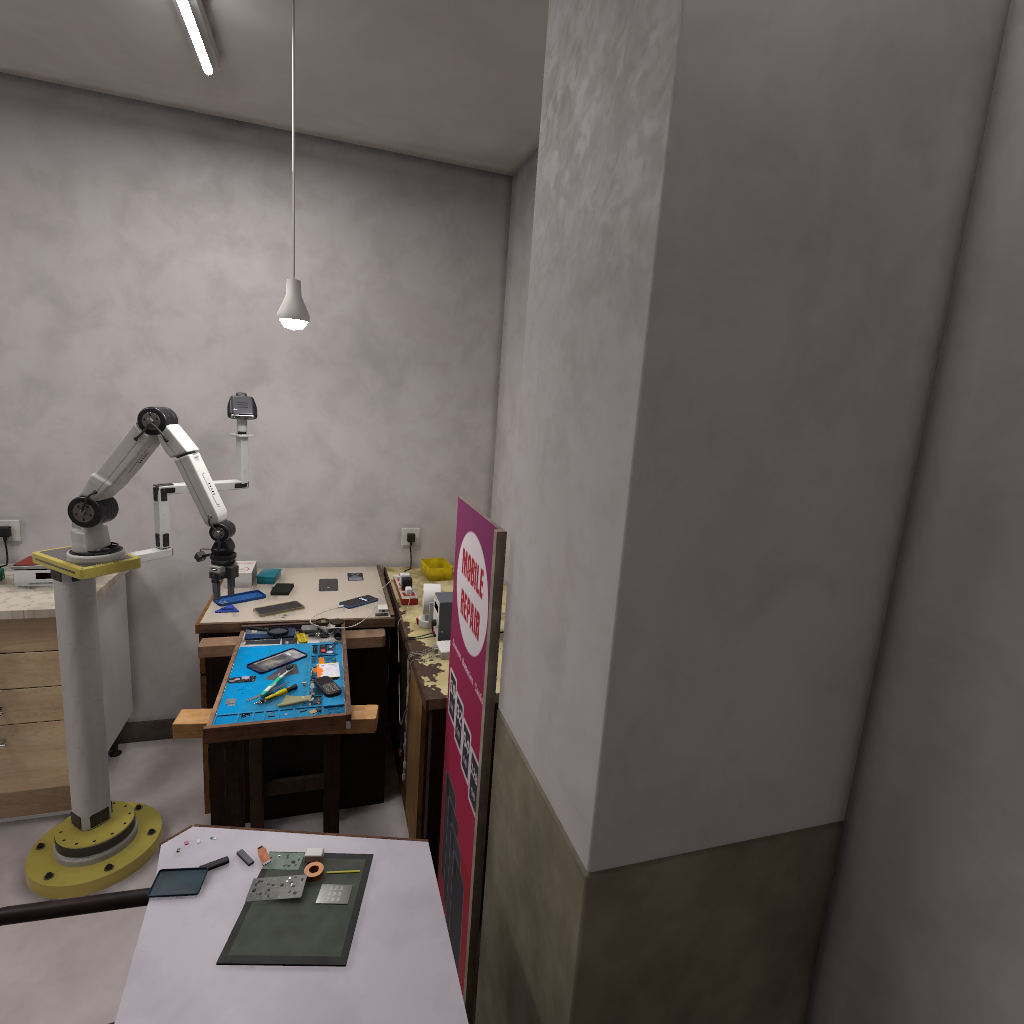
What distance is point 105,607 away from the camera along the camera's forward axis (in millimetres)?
2089

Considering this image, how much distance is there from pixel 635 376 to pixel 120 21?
197.3cm

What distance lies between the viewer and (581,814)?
0.74 meters

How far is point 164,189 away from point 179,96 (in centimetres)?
30.9

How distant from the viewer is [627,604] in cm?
66.2

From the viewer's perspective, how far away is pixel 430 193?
93.22 inches

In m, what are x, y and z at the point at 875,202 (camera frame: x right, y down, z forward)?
(0.420, -0.357, 0.656)

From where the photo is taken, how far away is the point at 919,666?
0.75 meters

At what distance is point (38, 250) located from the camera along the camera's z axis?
6.621 ft

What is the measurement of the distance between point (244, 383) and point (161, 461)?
0.45 m

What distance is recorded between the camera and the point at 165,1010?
2.385ft

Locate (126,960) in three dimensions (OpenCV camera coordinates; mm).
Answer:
(-1032, 1201, 1521)

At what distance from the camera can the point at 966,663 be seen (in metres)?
0.70

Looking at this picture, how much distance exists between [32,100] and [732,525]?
8.789ft

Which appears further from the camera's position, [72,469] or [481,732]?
[72,469]

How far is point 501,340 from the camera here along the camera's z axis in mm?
2579

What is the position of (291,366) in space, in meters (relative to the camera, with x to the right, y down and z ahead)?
(-0.908, -0.599, 2.338)

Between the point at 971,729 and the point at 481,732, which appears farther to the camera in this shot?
the point at 481,732

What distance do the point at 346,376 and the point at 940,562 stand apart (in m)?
2.19

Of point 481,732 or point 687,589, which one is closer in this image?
point 687,589

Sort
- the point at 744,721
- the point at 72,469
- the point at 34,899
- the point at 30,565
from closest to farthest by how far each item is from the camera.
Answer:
1. the point at 744,721
2. the point at 34,899
3. the point at 30,565
4. the point at 72,469

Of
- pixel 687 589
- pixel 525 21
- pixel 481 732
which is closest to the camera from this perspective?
pixel 687 589

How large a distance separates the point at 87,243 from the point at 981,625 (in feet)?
9.00
